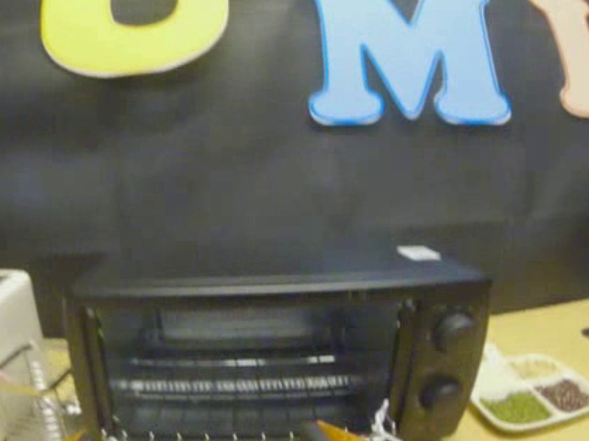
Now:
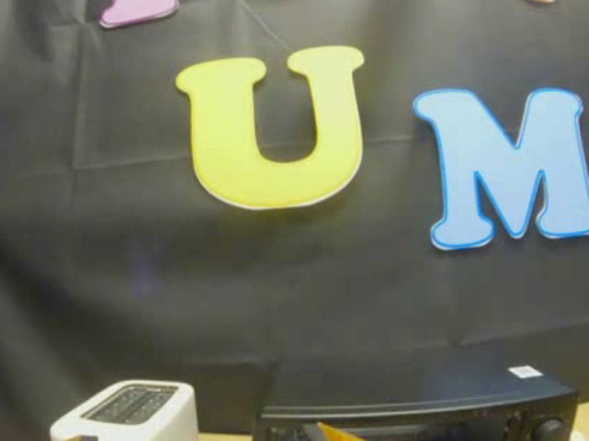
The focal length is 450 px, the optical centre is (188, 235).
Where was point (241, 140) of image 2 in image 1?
[95, 8]
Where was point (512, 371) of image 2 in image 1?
[401, 251]
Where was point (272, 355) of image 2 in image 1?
[126, 245]
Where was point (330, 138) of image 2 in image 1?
[192, 3]
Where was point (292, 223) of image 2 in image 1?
[150, 96]
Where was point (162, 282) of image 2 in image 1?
[5, 167]
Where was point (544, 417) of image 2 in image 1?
[446, 310]
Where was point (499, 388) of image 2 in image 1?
[385, 267]
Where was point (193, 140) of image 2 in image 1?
[43, 11]
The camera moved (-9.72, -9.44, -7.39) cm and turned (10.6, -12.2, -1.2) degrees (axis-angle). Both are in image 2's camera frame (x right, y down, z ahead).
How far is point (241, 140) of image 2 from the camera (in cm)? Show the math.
In image 1: (95, 8)
Lens distortion: too large to triangulate
Estimated depth ~ 80.2 cm
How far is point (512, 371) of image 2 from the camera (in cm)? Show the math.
In image 1: (401, 251)
Lens distortion: too large to triangulate
Estimated depth ~ 42.3 cm
